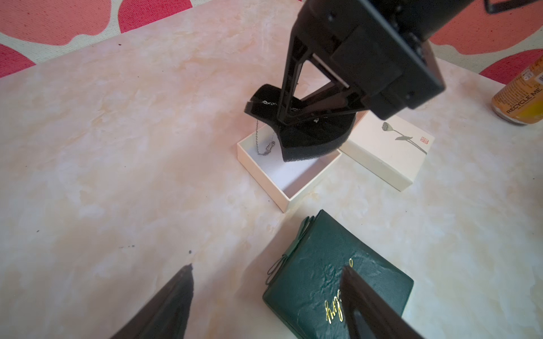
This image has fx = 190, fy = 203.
lateral move to align with the green box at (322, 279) (cm) = 4 right
fingertip-to-lid lateral offset (cm) = 14 right
the green box offset from the gripper tips along pointing direction (cm) = 3
wrist cam up-down from the gripper axis to the green box (cm) = 5 down
